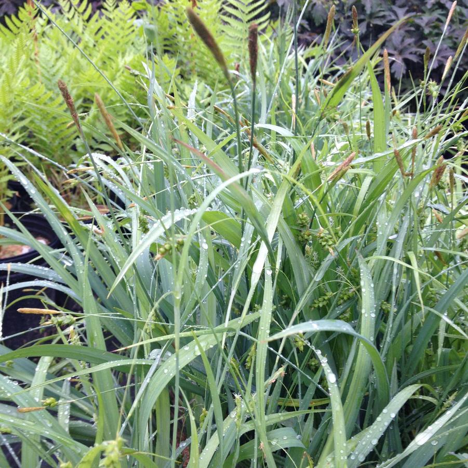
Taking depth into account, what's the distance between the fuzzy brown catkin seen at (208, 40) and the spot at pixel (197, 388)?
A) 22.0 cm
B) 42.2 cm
A
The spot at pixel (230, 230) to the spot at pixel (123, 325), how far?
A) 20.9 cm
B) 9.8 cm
B
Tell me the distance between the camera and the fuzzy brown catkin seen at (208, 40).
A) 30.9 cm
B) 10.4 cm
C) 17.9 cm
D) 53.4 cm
A
